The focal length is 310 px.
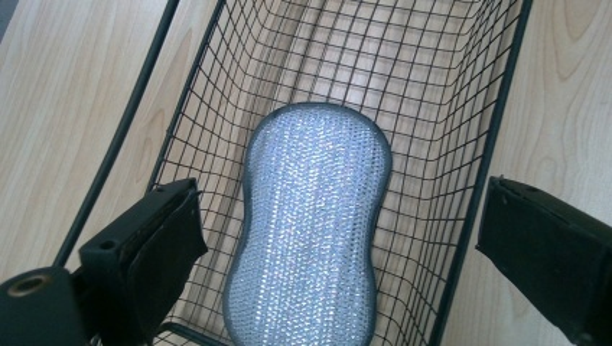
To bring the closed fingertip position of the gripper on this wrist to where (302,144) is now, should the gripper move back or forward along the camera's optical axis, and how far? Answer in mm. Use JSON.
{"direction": "forward", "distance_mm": 93}

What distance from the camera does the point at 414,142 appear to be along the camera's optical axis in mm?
213

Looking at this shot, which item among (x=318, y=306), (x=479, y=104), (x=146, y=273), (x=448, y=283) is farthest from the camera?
(x=479, y=104)

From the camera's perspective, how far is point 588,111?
0.646 feet

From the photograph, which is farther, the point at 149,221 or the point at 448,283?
the point at 448,283

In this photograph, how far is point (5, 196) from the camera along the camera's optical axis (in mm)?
267

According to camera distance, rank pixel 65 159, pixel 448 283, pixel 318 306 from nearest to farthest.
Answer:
pixel 448 283 < pixel 318 306 < pixel 65 159

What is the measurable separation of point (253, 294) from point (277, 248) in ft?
0.108

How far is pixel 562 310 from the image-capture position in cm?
7.0

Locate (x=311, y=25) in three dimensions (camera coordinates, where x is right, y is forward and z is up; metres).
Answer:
(0.004, 0.237, 0.112)

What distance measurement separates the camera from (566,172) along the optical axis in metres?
0.194

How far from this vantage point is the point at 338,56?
23.0 cm

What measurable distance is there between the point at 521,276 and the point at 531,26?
8.06 inches

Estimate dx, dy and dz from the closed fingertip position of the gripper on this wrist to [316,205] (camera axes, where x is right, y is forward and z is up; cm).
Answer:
(-0.3, 8.5, -1.3)

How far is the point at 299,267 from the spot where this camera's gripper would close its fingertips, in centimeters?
9.6

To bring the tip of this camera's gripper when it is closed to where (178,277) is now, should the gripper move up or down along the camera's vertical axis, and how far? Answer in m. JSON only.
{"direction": "down", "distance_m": 0.019}

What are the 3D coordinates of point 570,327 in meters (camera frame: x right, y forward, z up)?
(0.058, 0.068, -0.034)

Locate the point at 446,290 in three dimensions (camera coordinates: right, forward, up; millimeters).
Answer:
(55, 122, -46)

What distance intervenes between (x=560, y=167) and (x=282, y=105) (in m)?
0.187

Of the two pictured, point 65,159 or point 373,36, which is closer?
point 373,36

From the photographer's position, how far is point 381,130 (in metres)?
0.210

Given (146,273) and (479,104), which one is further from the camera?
(479,104)

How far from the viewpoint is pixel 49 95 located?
0.887 ft

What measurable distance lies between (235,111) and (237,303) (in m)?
0.136

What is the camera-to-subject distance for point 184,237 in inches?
3.18

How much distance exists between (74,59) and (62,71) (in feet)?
0.047

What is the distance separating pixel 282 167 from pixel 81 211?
115 millimetres
